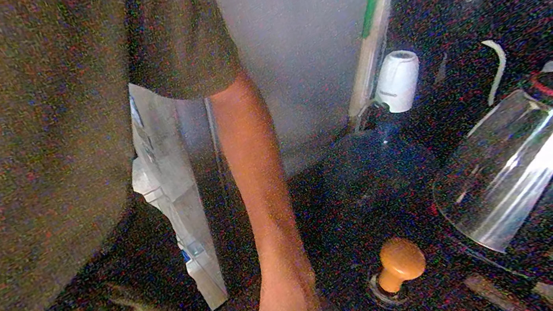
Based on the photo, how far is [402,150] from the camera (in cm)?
50.3

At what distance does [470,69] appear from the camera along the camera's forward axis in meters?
0.336

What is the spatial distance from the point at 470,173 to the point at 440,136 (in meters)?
0.072

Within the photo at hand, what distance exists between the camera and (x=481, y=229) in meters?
0.377

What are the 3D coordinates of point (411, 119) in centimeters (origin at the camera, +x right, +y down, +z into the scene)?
(24.1, -6.5, 49.6)

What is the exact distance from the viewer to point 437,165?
0.458 meters

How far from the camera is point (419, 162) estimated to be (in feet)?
1.571

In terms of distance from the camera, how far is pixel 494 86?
363mm

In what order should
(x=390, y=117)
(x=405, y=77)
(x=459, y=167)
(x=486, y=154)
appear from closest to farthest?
(x=486, y=154), (x=459, y=167), (x=405, y=77), (x=390, y=117)

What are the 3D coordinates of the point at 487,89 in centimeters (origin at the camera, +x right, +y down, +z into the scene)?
(28.1, -8.8, 36.8)

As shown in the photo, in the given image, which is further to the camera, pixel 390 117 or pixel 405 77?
pixel 390 117

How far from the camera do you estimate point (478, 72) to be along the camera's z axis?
0.329 metres

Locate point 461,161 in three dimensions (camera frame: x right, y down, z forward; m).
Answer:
(0.286, 0.009, 0.427)

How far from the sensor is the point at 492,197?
389mm

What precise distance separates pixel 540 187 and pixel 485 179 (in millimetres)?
88

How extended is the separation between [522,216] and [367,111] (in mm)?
312

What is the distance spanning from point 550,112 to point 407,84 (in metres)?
0.228

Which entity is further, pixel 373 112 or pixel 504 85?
pixel 373 112

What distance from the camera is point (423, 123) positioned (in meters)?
0.480

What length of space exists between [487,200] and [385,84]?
25.2 centimetres

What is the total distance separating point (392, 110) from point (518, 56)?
305 millimetres

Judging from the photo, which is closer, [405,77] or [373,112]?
[405,77]

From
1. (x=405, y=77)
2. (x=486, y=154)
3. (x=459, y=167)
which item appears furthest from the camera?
(x=405, y=77)
